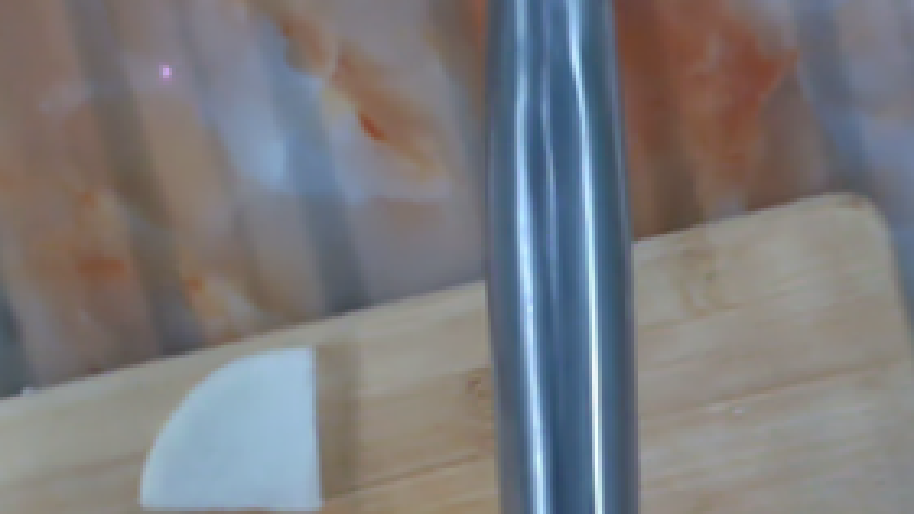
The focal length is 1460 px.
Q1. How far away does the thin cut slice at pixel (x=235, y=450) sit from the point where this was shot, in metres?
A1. 0.320 metres

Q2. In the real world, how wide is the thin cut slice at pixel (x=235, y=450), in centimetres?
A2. 3.3 centimetres

